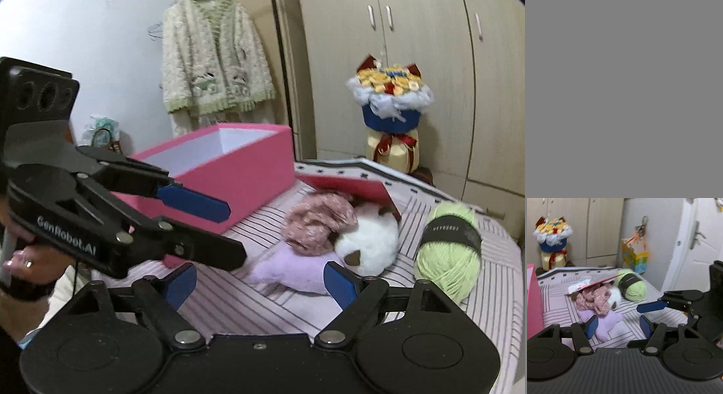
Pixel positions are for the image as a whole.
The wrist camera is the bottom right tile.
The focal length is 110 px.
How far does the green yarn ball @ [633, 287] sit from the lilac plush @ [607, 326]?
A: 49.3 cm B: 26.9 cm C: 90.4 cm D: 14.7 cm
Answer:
D
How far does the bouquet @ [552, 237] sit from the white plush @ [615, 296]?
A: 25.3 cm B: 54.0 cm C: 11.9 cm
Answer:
B
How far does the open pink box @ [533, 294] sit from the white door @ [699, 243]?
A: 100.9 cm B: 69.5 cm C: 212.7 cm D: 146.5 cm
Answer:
A
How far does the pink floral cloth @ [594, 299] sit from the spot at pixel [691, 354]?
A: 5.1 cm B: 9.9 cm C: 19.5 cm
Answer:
C
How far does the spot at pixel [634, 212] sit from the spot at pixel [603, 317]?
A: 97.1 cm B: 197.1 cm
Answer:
A
